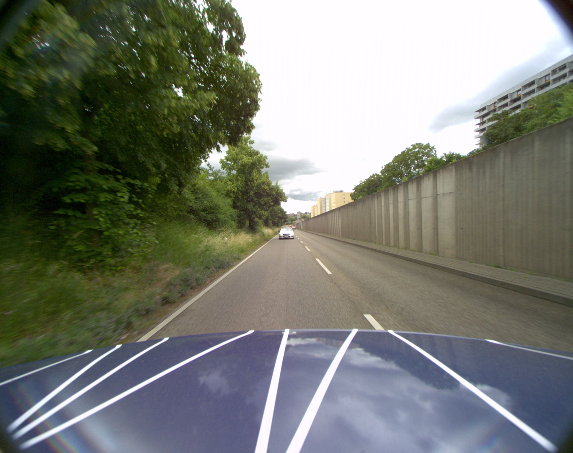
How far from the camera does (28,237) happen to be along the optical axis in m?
4.50

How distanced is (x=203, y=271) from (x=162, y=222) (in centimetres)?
325

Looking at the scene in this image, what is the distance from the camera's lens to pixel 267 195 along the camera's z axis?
2257 centimetres

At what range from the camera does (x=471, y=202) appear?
618 cm

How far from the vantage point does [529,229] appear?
4739 mm

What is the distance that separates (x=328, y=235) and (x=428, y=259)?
1924 centimetres

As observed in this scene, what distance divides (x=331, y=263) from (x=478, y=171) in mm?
5641

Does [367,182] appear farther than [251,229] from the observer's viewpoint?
Yes

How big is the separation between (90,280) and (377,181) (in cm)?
8030

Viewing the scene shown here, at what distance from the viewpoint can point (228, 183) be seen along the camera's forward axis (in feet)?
66.3

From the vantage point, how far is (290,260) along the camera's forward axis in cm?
999

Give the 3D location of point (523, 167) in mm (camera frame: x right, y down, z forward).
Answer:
(5584, -1451, 4758)

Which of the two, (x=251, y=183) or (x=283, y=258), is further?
(x=251, y=183)

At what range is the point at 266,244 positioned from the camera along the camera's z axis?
18.6 metres

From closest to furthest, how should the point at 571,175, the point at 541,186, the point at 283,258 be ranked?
the point at 571,175, the point at 541,186, the point at 283,258

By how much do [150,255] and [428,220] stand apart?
10.1 metres

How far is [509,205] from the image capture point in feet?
16.8

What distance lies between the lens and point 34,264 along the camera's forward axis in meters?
3.81

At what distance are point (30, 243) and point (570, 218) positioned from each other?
11.3m

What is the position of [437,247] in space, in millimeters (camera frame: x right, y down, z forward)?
(5751, 712, 7741)

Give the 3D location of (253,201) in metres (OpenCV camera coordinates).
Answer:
(-3.82, -3.05, 22.41)

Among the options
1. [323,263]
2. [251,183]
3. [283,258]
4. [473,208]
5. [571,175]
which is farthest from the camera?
[251,183]

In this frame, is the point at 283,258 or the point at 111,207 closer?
the point at 111,207
